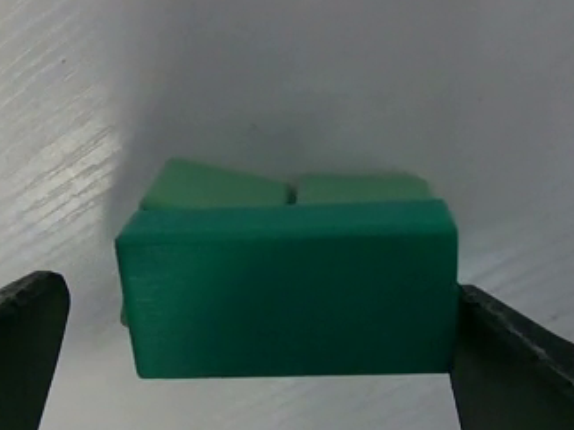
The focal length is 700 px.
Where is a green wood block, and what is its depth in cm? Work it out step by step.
Position in the image: (296, 289)
Edges: (124, 297), (455, 285)
Size in pixels = sqrt((455 - 124)**2 + (297 - 285)**2) = 331 px
Actual size ~ 5.7 cm
Distance from the camera = focal length * actual size / size in pixels = 700 * 5.7 / 331 = 12.1 cm
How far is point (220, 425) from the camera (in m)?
0.189
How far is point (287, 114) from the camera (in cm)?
15.8
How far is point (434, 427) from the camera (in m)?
0.186
